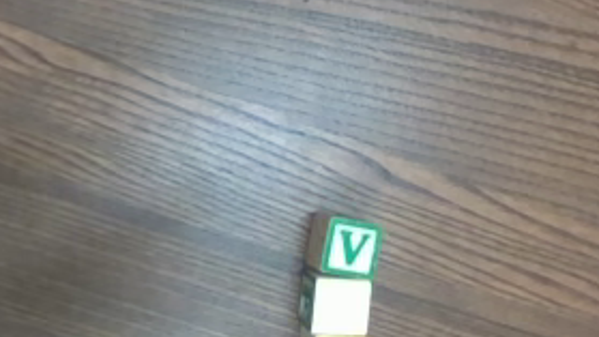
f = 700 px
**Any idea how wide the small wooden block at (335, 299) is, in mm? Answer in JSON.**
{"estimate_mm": 35}

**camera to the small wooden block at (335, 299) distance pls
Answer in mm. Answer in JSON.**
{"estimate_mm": 365}

